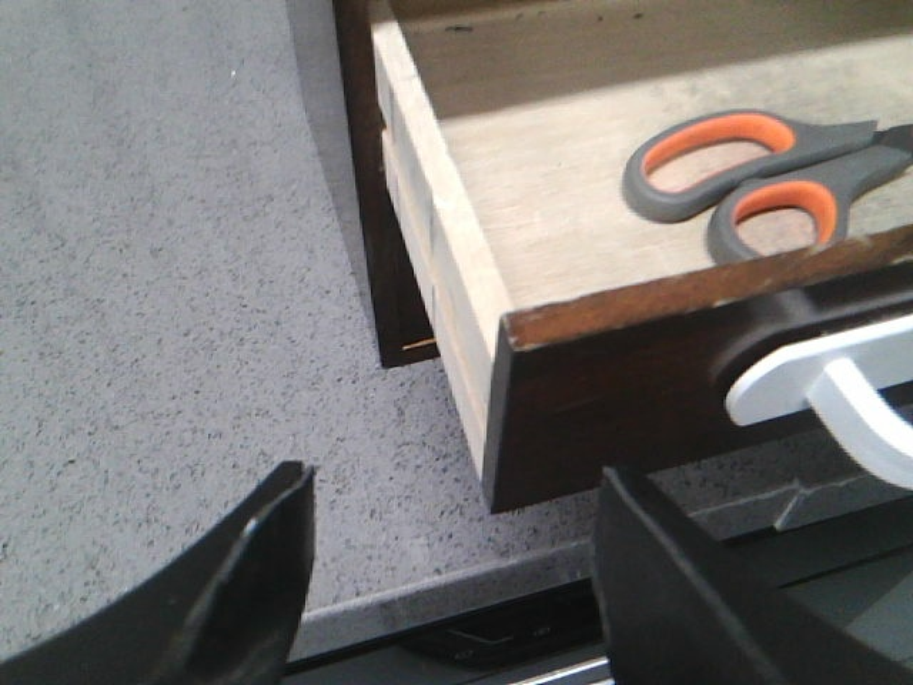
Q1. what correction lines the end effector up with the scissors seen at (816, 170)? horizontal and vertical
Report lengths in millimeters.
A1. To face the scissors seen at (816, 170) head-on, the hand should translate 135 mm right and 30 mm up.

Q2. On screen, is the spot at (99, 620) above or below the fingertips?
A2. In the image, the spot at (99, 620) is below the fingertips.

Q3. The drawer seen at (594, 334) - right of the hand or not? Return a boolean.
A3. true

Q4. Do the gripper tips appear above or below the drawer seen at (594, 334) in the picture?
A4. In the picture, the gripper tips are below the drawer seen at (594, 334).

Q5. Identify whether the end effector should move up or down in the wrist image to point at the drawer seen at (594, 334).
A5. In the camera picture, the jaws need to travel toward the drawer seen at (594, 334) by going up.

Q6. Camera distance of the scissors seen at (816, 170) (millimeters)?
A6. The scissors seen at (816, 170) lies at roughly 262 mm from the camera.

